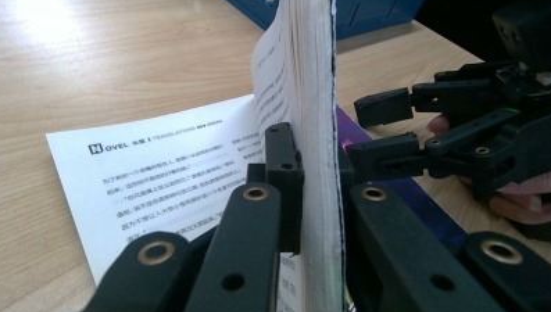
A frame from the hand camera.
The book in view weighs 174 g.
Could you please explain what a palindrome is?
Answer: A palindrome is a word or phrase that reads the same forwards and backwards.
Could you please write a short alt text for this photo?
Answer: Black gripper fingers pinch the upright pages of a book on a table, with another gripper at the right.
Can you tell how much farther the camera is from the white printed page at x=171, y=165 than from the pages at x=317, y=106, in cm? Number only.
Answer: 10.0
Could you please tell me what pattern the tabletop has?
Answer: Light wood grain
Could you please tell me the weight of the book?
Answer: 174 g
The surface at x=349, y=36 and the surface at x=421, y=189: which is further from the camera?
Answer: surface at x=349, y=36
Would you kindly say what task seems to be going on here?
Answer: A gripper seems to be lifting or turning part of an open book.
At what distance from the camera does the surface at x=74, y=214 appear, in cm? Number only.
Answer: 14.4
